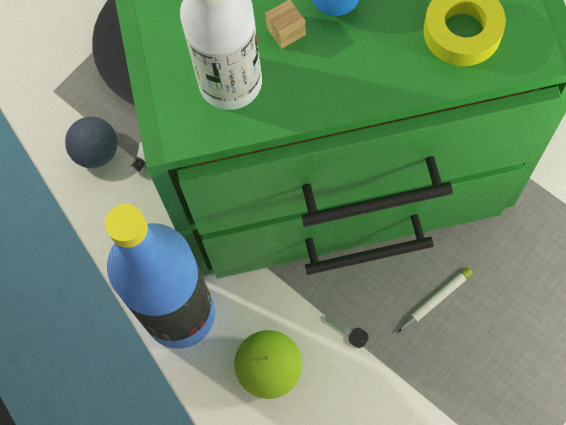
the key @ (352, 334) camera distance	1.01 m
the ball @ (91, 142) depth from viewpoint	1.03 m
depth at the point at (173, 172)	0.81 m
direct distance the block @ (285, 24)–the key @ (352, 334)	0.38 m
